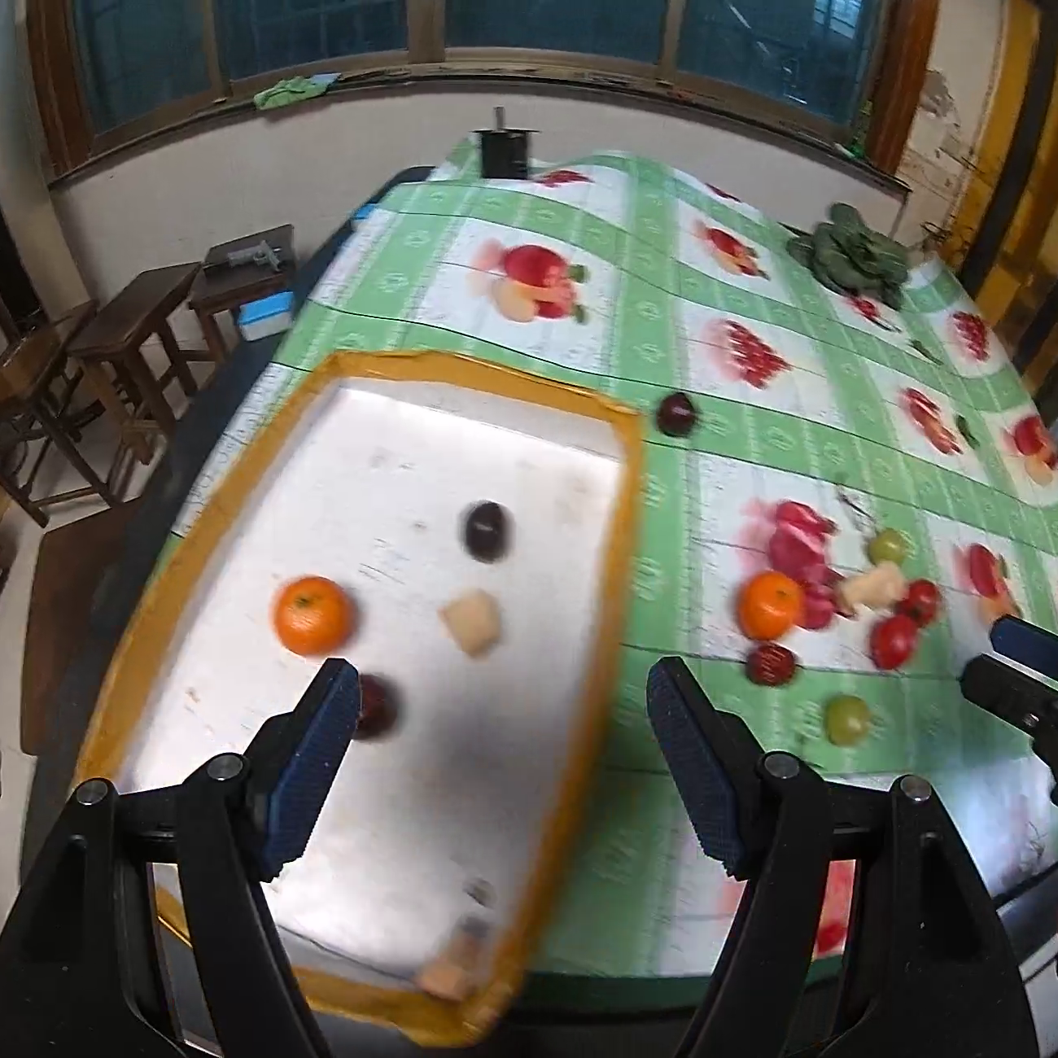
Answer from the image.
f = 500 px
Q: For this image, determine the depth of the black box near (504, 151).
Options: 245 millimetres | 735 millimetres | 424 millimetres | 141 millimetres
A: 424 millimetres
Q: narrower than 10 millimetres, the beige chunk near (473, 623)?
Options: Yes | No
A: No
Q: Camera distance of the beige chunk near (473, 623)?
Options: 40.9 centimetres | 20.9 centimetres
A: 20.9 centimetres
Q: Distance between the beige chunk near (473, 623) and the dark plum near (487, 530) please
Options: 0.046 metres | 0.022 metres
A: 0.046 metres
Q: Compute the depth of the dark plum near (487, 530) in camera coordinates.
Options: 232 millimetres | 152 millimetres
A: 232 millimetres
